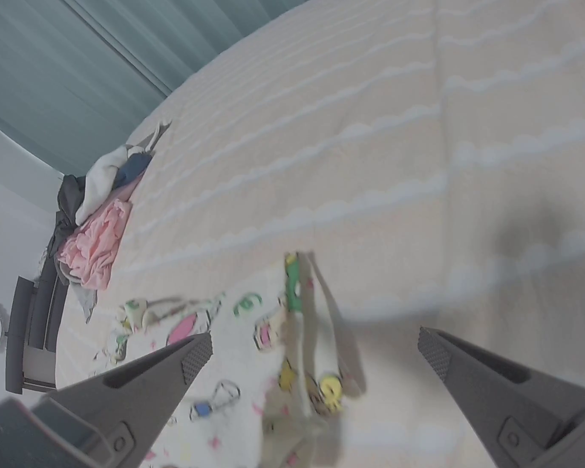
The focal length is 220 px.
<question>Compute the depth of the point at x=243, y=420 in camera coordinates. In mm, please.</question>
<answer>110 millimetres</answer>
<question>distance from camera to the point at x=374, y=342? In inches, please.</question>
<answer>4.7 inches</answer>
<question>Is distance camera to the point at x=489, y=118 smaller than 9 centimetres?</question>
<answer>no</answer>
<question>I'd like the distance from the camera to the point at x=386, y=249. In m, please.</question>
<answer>0.136 metres</answer>
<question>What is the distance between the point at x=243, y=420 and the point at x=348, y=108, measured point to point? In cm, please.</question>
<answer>27.8 centimetres</answer>
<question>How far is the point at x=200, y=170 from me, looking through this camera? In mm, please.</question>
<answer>323 millimetres</answer>
